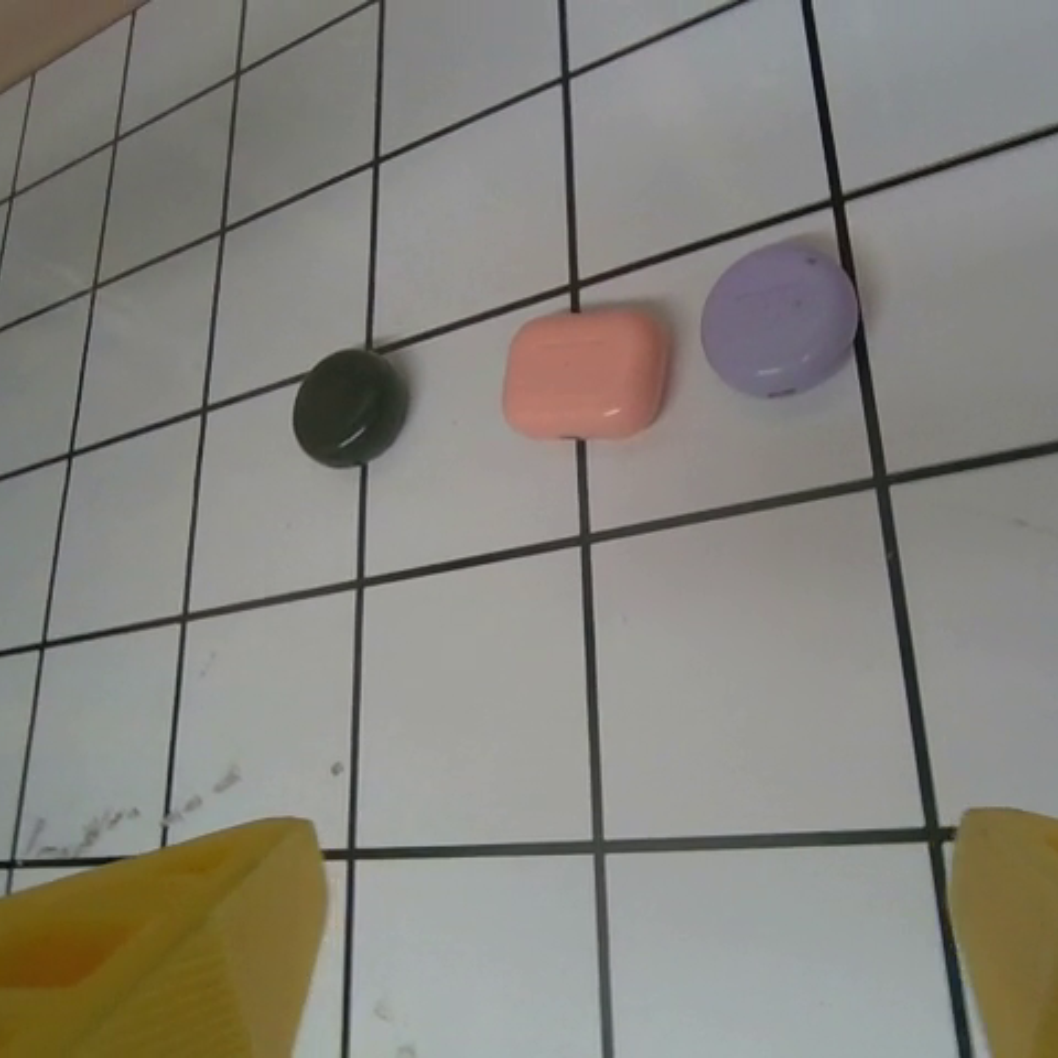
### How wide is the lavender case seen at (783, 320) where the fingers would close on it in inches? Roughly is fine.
Roughly 2 inches.

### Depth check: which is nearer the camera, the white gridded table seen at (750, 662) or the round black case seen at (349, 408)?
The white gridded table.

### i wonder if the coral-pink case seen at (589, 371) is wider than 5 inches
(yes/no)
No.

